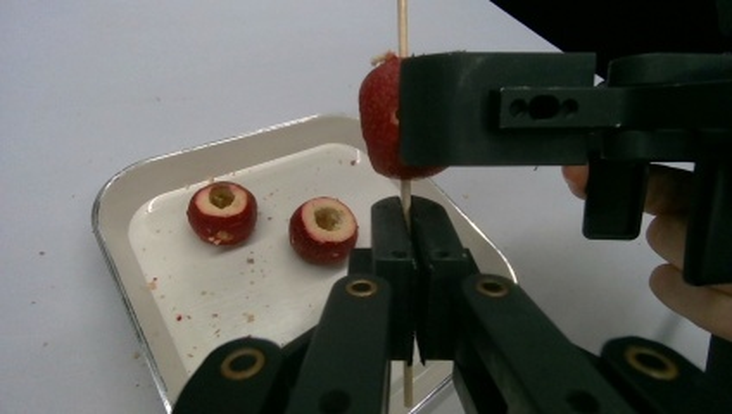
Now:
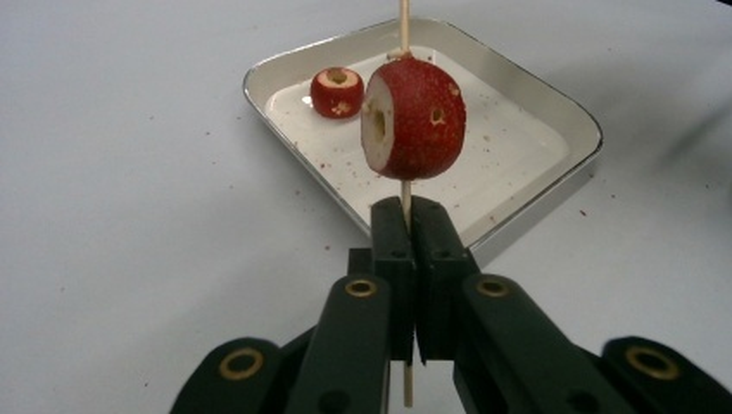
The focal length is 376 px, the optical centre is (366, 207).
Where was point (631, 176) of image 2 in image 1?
hidden
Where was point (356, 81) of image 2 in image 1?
[244, 206]
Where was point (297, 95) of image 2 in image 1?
[179, 205]
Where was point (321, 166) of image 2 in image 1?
[177, 318]
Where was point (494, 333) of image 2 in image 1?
on the gripper
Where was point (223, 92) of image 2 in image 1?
[86, 190]
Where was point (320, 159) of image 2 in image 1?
[178, 307]
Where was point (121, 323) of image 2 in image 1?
out of view
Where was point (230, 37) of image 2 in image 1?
[122, 110]
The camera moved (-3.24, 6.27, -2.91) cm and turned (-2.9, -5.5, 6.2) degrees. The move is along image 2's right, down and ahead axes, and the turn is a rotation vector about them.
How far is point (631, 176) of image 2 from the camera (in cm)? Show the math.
In image 1: hidden, so can't triangulate
Depth ~ 20.4 cm
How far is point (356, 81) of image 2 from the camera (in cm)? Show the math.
In image 1: (244, 206)
Lens distortion: small
With the camera's turn undone = (244, 206) rotated by (2.9, 5.5, -6.2) degrees = (282, 198)
Parallax in y = 198 - 81 = 117 px
Pixels from centre = 198 - 207 = -9 px
Depth = (focal length * move down - pixels from centre * move ahead) / parallax = (376 * 6.27 - (-9) * (-2.91)) / 117 = (2357.52 - 26.19) / 117 = 2331.33 / 117 = 19.9 cm
